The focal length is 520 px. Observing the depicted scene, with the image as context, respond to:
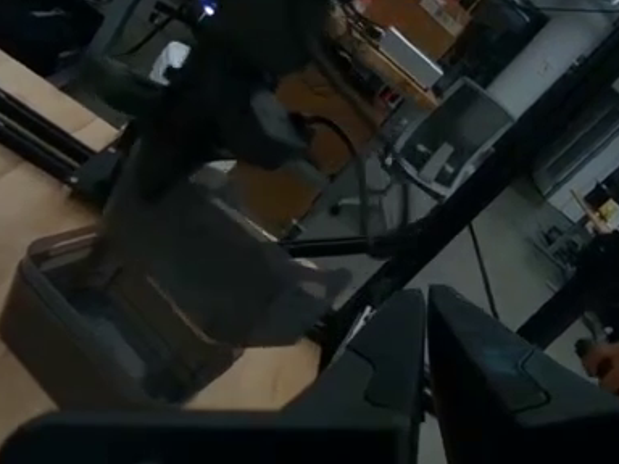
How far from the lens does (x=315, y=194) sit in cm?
249.2

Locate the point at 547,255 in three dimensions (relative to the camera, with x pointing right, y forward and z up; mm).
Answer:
(2629, 5481, -262)

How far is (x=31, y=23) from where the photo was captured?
7.707 feet

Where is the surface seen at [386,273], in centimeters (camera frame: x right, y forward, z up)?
(10.9, 72.7, -5.7)

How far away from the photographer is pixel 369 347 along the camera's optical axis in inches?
2.95

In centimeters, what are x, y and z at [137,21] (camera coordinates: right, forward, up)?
(-94.6, 303.7, 117.7)

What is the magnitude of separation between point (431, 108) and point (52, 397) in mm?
1985

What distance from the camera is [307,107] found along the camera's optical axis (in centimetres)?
237.9

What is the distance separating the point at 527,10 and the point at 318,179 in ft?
11.766

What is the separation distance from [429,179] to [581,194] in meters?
3.334

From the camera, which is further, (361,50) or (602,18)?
(602,18)

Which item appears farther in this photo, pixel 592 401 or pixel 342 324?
pixel 342 324

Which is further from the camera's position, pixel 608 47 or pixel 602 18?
pixel 602 18

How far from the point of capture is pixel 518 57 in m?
4.905

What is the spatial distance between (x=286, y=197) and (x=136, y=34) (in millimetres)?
1353

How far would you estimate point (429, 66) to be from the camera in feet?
6.928

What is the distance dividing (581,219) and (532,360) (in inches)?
243.58

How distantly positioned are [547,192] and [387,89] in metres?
3.891

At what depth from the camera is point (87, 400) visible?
48.1 centimetres

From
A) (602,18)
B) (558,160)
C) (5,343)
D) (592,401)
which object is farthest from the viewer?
(558,160)

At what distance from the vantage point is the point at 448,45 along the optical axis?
91.15 inches

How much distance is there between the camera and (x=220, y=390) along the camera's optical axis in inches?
24.33

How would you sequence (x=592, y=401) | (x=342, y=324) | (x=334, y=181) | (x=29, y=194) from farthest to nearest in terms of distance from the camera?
(x=334, y=181), (x=342, y=324), (x=29, y=194), (x=592, y=401)
